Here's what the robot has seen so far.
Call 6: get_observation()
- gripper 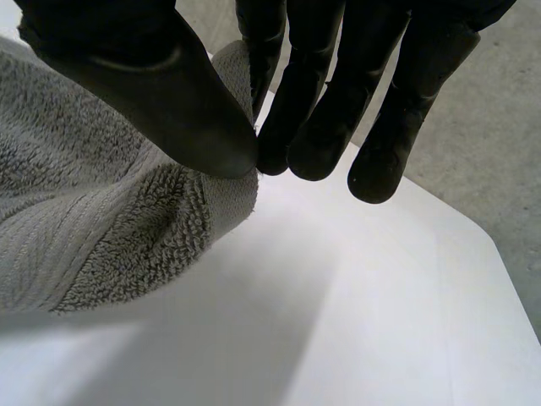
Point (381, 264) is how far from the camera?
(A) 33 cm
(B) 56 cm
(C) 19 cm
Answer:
(A)
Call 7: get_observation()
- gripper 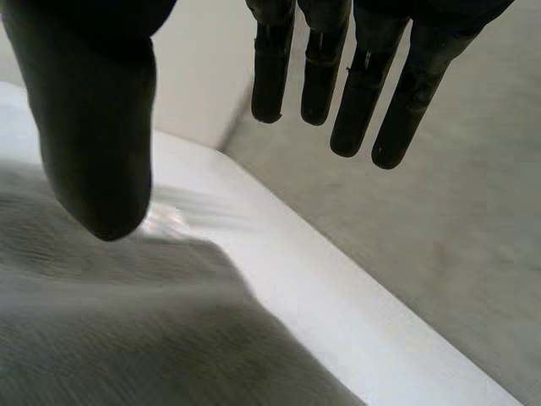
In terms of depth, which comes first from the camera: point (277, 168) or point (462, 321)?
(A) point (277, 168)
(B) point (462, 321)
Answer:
(B)
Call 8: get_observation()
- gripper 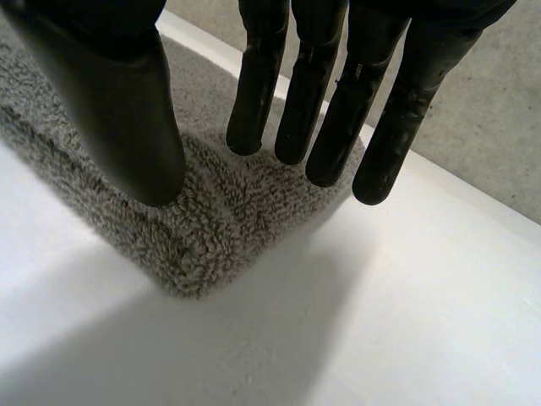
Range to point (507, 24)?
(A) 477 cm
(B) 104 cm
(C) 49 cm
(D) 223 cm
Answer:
(C)
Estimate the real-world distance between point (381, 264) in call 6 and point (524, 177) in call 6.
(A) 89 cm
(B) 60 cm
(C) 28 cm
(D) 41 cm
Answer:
(D)
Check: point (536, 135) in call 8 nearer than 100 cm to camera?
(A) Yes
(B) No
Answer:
(A)
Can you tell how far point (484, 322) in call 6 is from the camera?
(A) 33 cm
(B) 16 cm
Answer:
(A)
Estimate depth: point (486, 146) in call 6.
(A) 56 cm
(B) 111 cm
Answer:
(A)
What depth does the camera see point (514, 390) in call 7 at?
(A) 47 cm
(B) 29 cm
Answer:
(A)
